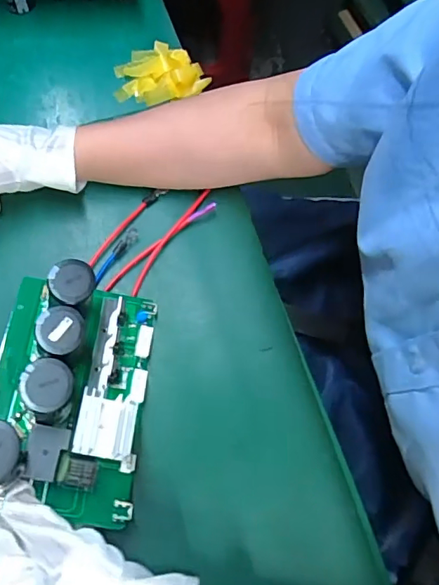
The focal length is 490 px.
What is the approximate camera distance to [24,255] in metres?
0.42

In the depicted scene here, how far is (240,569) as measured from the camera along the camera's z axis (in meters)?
0.39

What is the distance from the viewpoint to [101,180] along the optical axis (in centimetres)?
42.9

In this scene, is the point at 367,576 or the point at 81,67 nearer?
the point at 367,576

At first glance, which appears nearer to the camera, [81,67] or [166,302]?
[166,302]

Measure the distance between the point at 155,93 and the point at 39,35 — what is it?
6.07 inches

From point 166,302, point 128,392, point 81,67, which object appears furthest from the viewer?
point 81,67

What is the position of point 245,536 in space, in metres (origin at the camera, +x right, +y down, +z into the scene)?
(0.014, 0.166, 0.393)

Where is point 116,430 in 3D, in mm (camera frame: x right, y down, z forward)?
(-72, 89, 350)

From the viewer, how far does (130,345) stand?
398 mm

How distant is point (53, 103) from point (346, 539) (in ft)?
1.46

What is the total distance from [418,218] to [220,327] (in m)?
0.18

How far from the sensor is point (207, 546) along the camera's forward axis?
385mm

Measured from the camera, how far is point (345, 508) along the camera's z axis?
1.342 feet

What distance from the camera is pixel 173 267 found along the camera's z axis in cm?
43.5

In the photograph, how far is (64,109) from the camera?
458 mm

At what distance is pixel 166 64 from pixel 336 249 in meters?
0.26

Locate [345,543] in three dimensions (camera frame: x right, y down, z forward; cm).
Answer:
(8.4, 16.9, 40.1)

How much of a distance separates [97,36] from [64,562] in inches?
18.38

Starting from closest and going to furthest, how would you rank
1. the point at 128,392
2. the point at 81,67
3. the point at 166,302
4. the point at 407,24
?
1. the point at 407,24
2. the point at 128,392
3. the point at 166,302
4. the point at 81,67

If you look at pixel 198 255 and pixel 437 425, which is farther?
pixel 198 255

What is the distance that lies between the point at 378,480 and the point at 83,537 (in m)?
0.29

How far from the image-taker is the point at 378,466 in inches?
19.74
